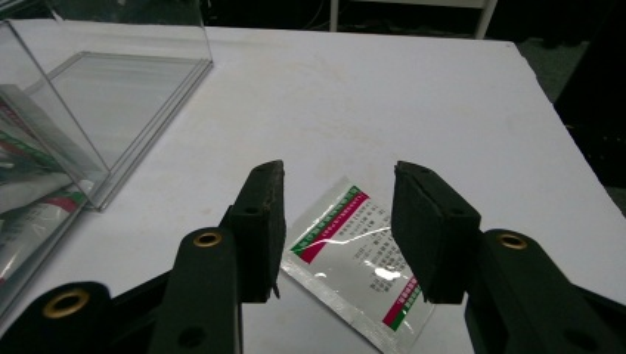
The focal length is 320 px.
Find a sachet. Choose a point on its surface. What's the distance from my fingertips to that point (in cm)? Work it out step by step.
Where the fingertips would meet: at (337, 195), depth ≈ 11.2 cm
Sachet: at (355, 258), depth ≈ 17.4 cm
Forward = object depth - fingertip depth = 17.4 - 11.2 = 6.2 cm
Right of the fingertips ≈ 1.4 cm
Down from the fingertips ≈ 3.8 cm
Total distance = sqrt(forward^2 + right^2 + down^2) = sqrt(6.2^2 + 1.4^2 + 3.8^2) = 7.4 cm
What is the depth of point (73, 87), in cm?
28.6
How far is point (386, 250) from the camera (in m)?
0.178
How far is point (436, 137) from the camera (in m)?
0.241
